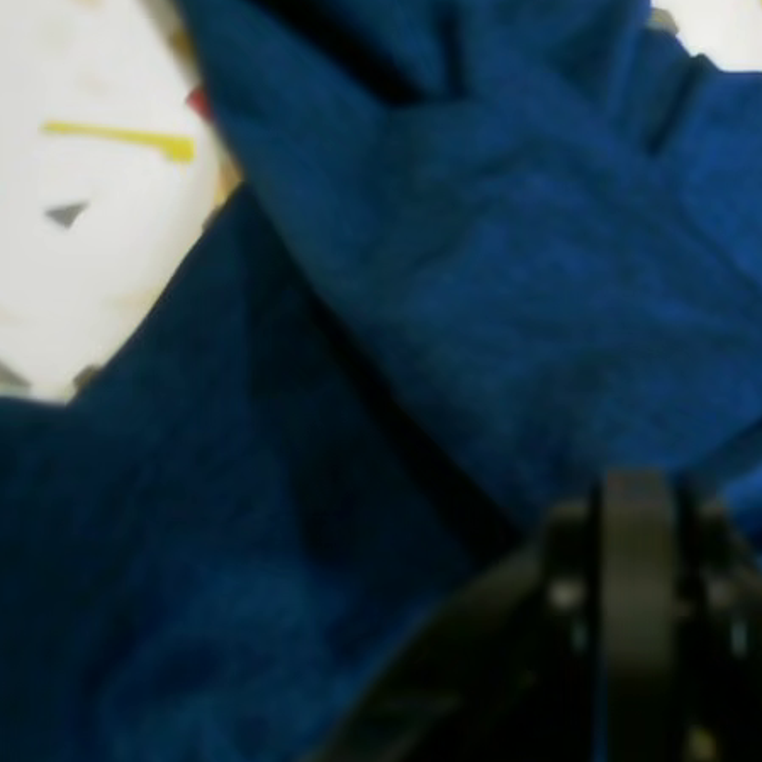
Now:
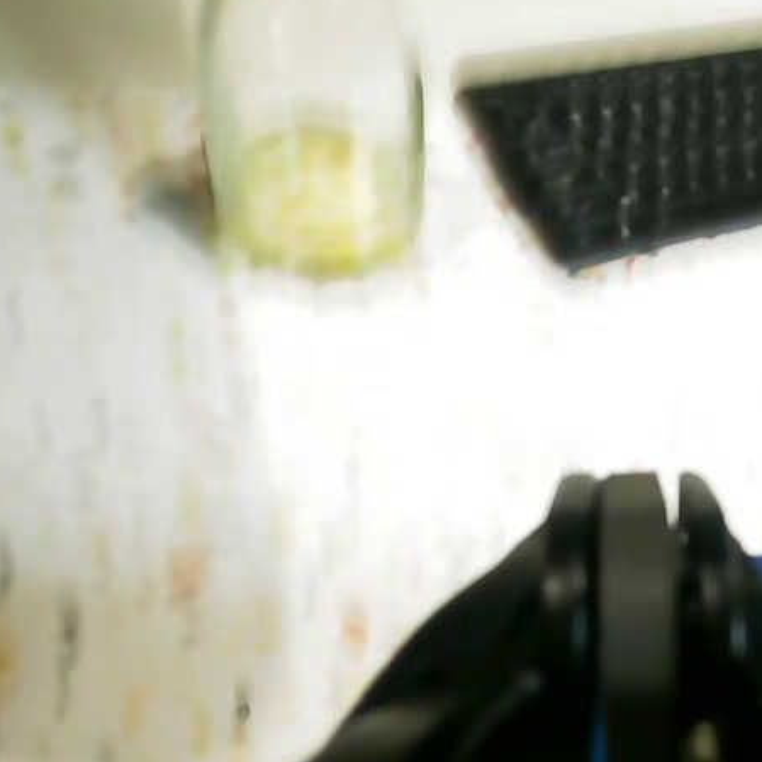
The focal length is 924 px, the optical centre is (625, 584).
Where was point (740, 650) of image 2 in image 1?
on the gripper
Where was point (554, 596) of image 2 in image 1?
on the gripper
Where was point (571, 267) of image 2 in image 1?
out of view
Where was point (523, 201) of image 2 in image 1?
out of view
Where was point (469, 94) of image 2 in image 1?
out of view
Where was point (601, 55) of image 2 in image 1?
out of view
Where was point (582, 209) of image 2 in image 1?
out of view
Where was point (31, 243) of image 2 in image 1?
out of view
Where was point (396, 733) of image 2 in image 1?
on the gripper
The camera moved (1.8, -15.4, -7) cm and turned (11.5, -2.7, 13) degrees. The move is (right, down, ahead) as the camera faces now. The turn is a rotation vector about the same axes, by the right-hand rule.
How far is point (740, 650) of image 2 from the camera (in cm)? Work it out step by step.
Match in image 1: it moves with the camera, so can't triangulate
Depth ≈ 8.8 cm
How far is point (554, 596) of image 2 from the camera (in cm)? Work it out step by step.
Match in image 1: it moves with the camera, so can't triangulate
Depth ≈ 9.5 cm
